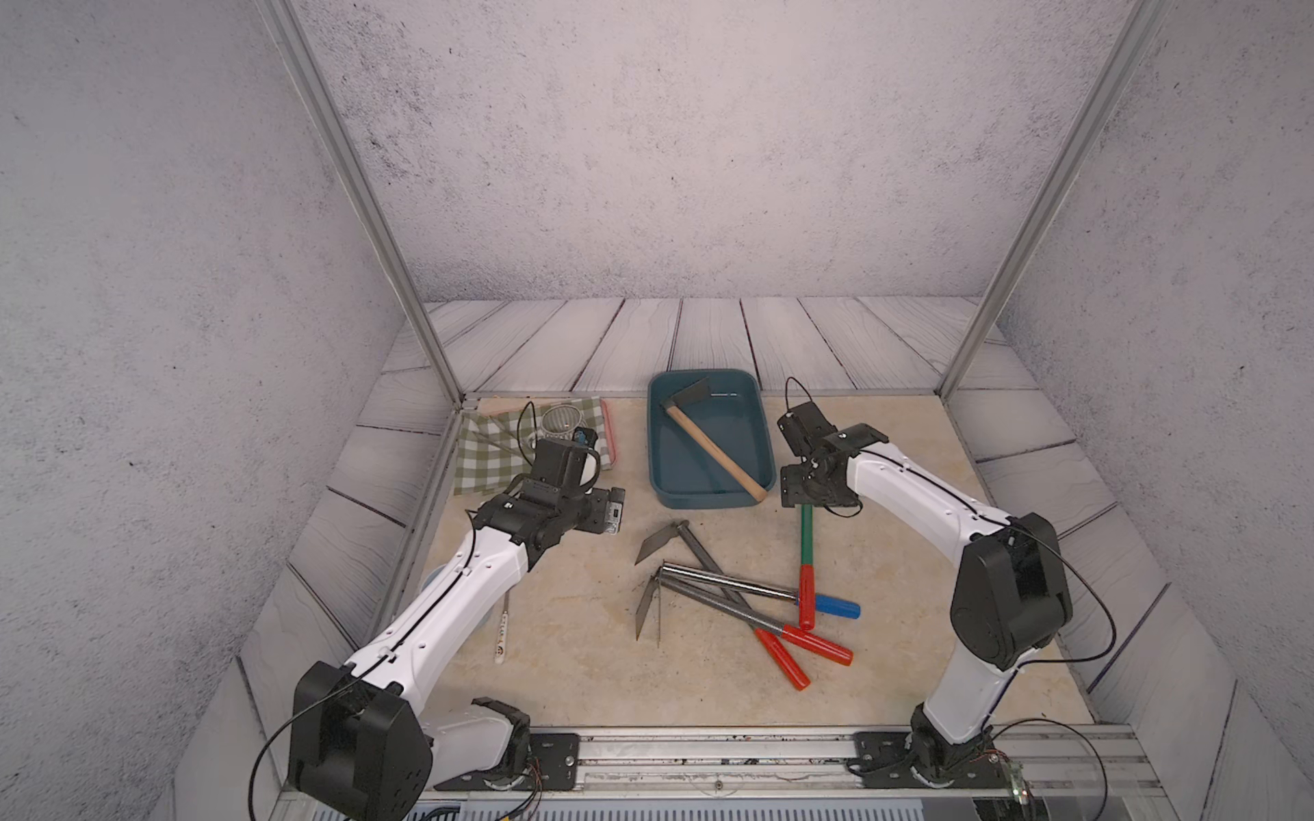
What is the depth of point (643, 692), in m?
0.81
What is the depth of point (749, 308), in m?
1.10
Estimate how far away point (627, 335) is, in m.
1.15
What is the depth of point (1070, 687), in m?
0.82
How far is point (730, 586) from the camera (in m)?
0.89
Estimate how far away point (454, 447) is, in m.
1.15
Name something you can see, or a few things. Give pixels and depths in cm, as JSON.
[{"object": "blue handle metal hoe", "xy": [836, 606], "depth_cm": 86.7}]
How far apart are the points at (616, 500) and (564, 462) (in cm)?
15.2
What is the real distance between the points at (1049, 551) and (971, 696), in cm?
20.2
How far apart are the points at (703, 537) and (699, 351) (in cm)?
43.4
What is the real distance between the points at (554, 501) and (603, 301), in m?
0.59
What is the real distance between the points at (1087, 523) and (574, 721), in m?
0.89
